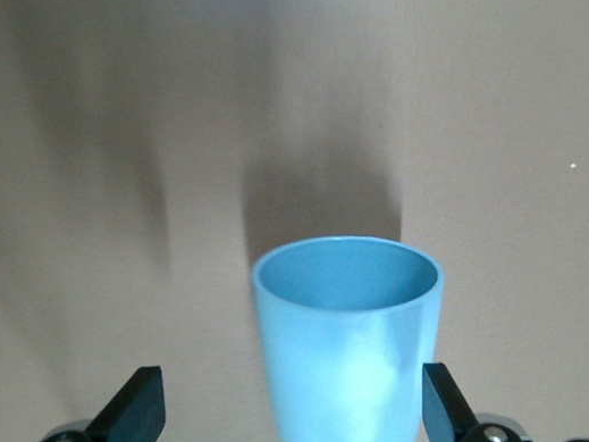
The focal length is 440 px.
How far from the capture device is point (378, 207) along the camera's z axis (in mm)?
221

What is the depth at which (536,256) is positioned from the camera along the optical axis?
0.228 m

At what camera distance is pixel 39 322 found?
0.220 metres

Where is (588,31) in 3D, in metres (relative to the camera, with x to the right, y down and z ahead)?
(0.148, -0.095, 0.208)

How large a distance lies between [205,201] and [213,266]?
0.032 metres

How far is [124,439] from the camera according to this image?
0.124 m

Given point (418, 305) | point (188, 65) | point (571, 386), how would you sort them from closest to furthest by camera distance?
point (418, 305) → point (188, 65) → point (571, 386)

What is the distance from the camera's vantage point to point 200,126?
20.9 cm

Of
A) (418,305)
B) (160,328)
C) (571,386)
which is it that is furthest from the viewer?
(571,386)

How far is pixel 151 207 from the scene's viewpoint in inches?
8.41

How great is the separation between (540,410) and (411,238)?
13.3cm

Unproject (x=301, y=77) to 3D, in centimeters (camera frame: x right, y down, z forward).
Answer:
(0.3, -6.8, 20.7)

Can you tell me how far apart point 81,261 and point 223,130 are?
0.092 m

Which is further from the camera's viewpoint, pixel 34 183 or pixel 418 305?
pixel 34 183

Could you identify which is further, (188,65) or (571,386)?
(571,386)

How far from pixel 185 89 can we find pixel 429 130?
11.9 cm

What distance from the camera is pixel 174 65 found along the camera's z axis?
0.667 feet

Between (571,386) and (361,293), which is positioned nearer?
(361,293)

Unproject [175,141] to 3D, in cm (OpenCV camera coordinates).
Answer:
(-5.6, -3.7, 21.0)

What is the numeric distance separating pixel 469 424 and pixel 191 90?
6.86 inches

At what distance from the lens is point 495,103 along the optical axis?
0.698 feet

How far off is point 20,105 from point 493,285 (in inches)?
9.72

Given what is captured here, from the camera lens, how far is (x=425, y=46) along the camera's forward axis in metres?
0.206
